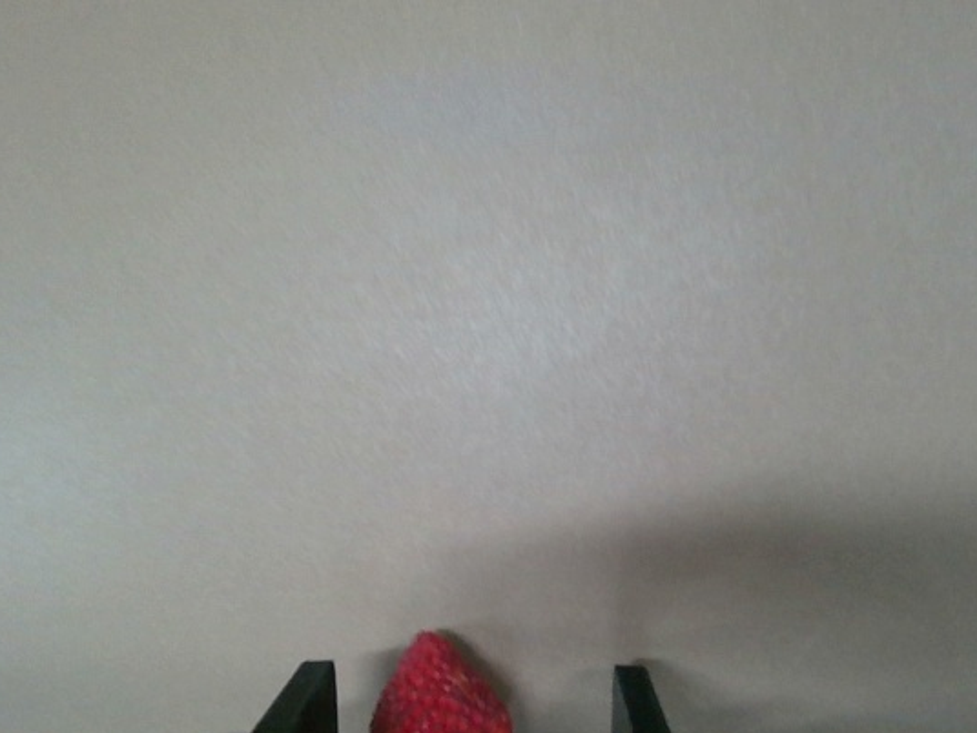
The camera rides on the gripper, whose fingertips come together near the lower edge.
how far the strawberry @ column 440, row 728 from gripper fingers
Approx. 2.4 cm.
